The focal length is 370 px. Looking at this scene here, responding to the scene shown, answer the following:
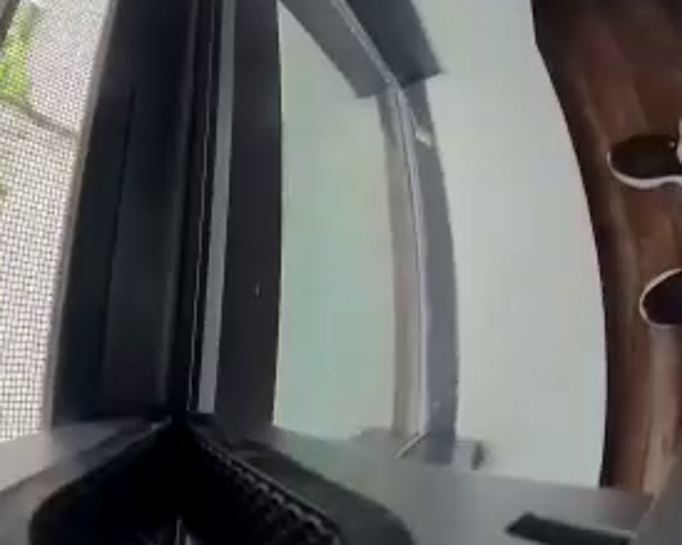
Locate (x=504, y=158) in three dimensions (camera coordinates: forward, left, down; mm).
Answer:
(891, -385, -248)

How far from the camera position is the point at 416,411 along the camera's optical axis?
2.891 feet

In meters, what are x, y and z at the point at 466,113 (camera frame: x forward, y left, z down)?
(0.937, -0.328, -0.376)

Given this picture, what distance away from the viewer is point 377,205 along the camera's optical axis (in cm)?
91.8

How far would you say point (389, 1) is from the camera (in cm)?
73.3

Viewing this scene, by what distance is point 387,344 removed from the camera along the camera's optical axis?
0.890m

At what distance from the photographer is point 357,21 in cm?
76.3

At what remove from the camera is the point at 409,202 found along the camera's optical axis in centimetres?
94.5

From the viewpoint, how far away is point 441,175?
948 millimetres

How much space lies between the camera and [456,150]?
0.938 meters

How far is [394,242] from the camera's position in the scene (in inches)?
37.08
